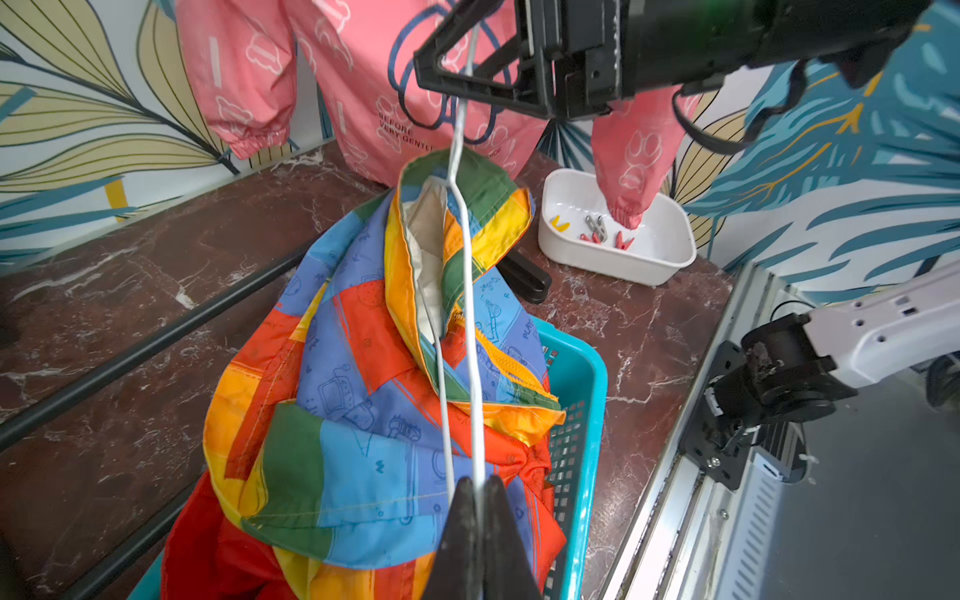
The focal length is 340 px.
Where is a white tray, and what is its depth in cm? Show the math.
Position in the image: (658, 238)
Opposite edges: (541, 209), (695, 249)
Apparent size = √((695 - 541)² + (249 - 209)²) = 159 px
Physical size ≈ 25.2 cm
Distance = focal length × physical size / apparent size = 340 × 25.2 / 159 = 53.9 cm
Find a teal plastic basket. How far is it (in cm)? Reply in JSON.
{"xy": [575, 363], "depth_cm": 35.0}
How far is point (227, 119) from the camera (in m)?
0.357
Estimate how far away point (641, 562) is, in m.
0.343
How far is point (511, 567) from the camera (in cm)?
6.4
